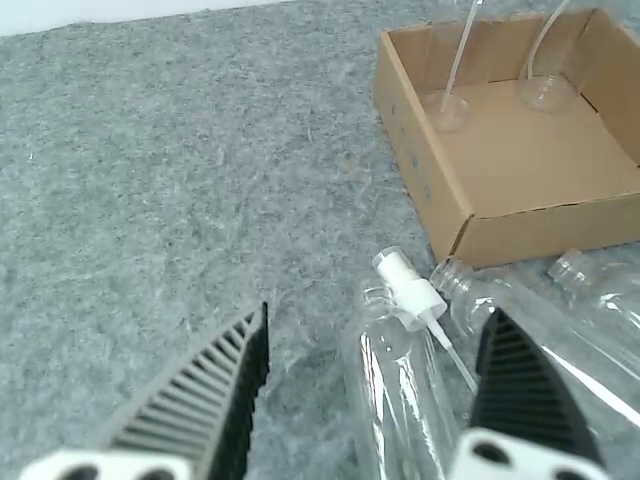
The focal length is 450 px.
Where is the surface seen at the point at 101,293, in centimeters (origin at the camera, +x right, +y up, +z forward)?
(-10.7, -2.4, 22.4)

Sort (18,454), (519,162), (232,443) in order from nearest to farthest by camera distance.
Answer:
(232,443), (18,454), (519,162)

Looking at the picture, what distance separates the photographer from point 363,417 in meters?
0.192

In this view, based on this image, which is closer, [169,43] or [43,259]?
[43,259]

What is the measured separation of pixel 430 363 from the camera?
0.202 m

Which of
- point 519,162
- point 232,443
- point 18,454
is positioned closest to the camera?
point 232,443

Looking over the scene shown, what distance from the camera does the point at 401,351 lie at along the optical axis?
0.672 feet

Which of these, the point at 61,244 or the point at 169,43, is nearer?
the point at 61,244

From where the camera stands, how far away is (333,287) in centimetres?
22.1

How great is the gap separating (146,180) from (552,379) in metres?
0.230

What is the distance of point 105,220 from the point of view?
0.805 feet

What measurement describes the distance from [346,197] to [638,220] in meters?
0.142

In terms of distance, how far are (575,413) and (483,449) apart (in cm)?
2.3

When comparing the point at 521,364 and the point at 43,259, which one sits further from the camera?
the point at 43,259

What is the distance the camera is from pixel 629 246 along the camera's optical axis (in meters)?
0.234

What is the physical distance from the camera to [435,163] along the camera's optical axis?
217mm

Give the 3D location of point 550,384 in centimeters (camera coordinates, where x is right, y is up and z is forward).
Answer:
(4.7, -2.8, 9.2)

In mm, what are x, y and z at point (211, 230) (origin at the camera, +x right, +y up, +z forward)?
(-57, 7, 240)

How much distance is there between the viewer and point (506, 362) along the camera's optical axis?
10.2 cm

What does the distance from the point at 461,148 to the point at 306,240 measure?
12.1cm

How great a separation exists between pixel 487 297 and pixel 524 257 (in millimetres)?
33

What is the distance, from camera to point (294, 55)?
318mm

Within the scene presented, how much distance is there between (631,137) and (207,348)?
0.935 ft
